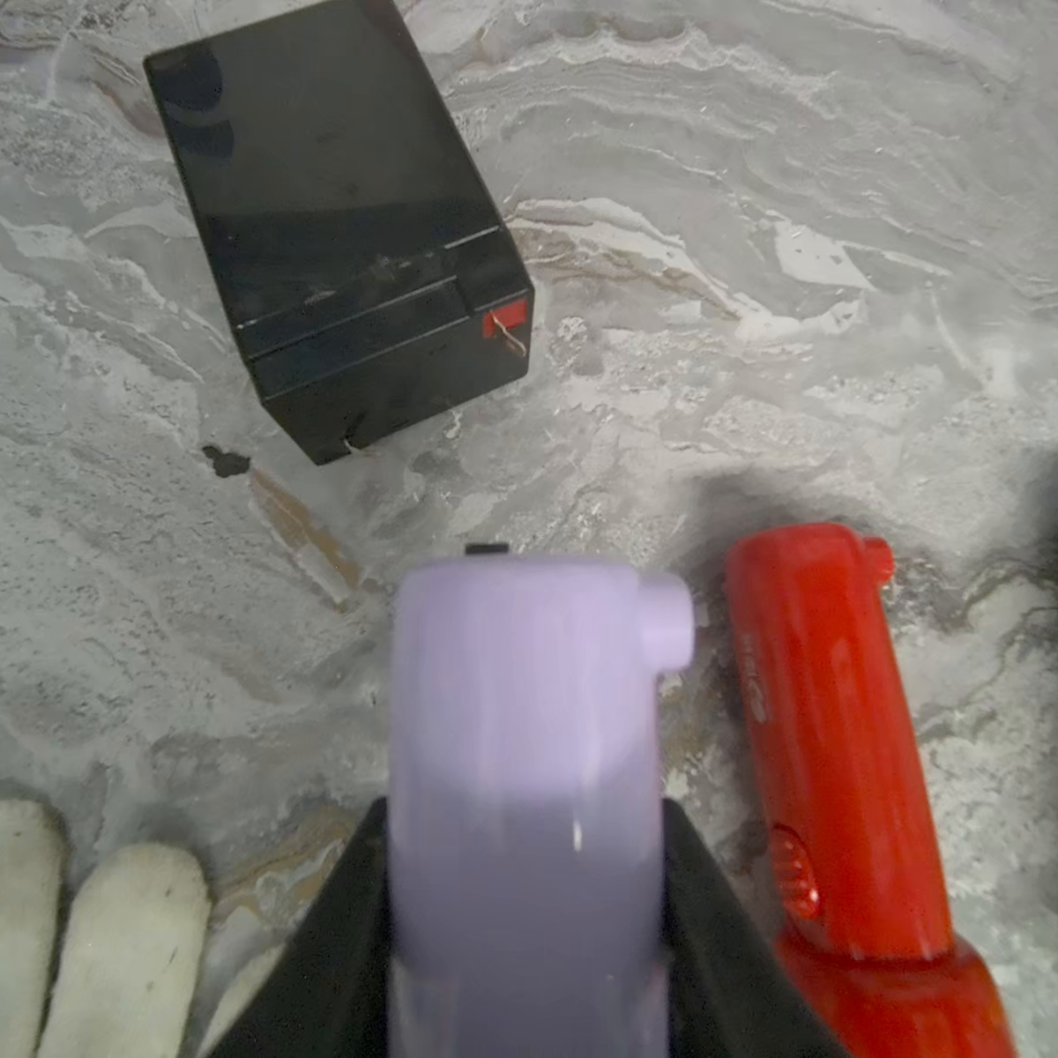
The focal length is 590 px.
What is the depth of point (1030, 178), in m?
0.21
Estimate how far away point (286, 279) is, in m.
0.15
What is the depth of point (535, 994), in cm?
7.3
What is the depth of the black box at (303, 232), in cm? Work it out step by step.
Real span ≈ 7.1 cm
Endpoints: (212, 271), (472, 161)
Span in pixels = √((472 - 212)² + (271 - 161)²) = 282 px
Depth = focal length × real span / span in pixels = 590 × 7.1 / 282 = 14.9 cm
